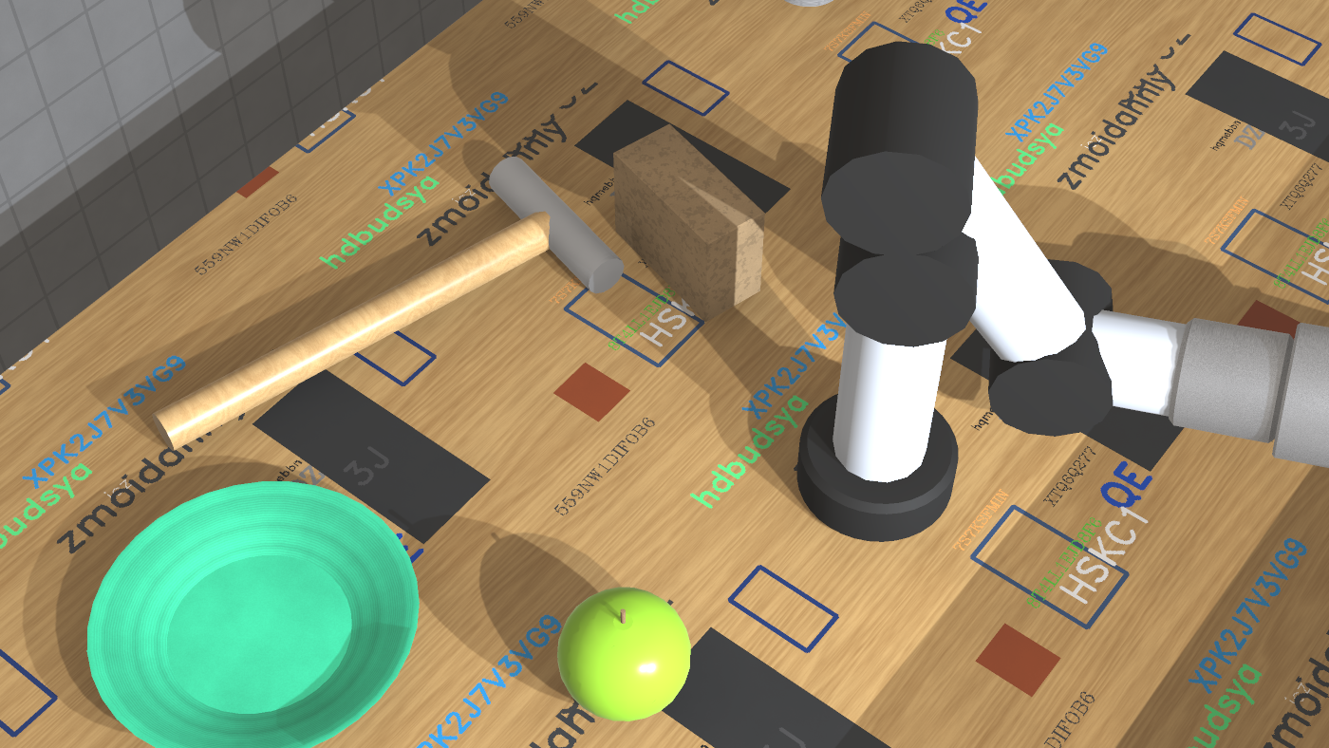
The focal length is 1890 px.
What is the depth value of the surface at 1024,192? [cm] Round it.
Around 122 centimetres
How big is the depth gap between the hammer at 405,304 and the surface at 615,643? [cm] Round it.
Around 19 centimetres
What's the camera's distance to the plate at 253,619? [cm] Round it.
Around 101 centimetres
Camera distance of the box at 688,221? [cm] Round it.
Around 111 centimetres
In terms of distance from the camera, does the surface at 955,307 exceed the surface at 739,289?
No
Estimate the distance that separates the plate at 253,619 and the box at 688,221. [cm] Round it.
Around 34 centimetres
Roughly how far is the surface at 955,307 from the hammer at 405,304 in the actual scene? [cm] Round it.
Around 37 centimetres
